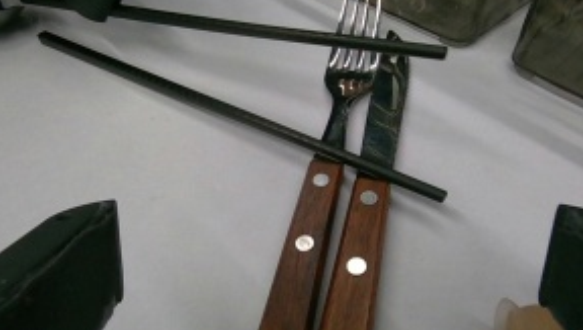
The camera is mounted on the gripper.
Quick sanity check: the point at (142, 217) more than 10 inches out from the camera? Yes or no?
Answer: no
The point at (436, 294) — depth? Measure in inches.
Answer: approximately 5.3 inches
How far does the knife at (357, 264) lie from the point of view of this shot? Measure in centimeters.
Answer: approximately 13.3 centimeters
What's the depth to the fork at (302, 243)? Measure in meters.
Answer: approximately 0.139 meters
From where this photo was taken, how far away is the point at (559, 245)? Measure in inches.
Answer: approximately 3.1 inches
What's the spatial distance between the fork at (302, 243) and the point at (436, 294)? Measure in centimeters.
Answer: approximately 4.4 centimeters
